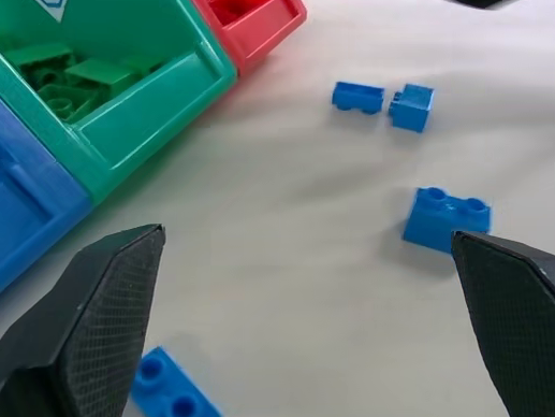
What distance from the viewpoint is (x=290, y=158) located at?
237mm

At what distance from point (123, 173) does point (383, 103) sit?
0.604ft

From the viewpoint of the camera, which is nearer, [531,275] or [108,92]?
[531,275]

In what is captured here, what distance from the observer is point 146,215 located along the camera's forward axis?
0.652 feet

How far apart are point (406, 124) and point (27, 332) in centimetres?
24.3

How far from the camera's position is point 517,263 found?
7.6 centimetres

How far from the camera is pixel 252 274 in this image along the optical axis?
0.567ft

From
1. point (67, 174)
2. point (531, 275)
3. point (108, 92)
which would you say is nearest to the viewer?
point (531, 275)

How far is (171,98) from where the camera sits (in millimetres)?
209

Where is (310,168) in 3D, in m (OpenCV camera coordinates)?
(0.018, -0.022, 0.230)

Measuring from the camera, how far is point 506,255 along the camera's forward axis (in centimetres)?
8.0

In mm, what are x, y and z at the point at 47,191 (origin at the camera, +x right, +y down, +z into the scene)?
(-82, -6, 151)

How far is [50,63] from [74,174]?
13.9 centimetres

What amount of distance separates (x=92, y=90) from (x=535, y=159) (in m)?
0.254

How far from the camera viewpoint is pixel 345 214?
8.01 inches

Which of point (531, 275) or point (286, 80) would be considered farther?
point (286, 80)

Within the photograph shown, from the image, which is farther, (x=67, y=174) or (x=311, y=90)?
(x=311, y=90)

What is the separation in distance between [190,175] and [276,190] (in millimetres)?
46

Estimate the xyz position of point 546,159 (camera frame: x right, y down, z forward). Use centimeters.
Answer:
(15.5, -2.8, 24.1)

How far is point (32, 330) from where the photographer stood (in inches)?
2.37

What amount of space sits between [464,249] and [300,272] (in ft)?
0.283

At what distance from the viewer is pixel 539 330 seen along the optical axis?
6.9cm

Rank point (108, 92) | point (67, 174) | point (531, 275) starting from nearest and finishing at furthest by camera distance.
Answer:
point (531, 275) < point (67, 174) < point (108, 92)
